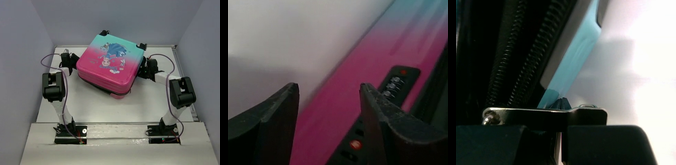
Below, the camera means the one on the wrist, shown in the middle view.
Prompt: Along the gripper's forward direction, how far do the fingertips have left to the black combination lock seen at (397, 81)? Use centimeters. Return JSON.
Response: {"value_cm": 2.0}

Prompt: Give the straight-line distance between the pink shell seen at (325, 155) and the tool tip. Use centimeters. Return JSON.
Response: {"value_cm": 5.0}

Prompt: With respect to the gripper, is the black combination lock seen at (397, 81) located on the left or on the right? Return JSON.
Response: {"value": "right"}

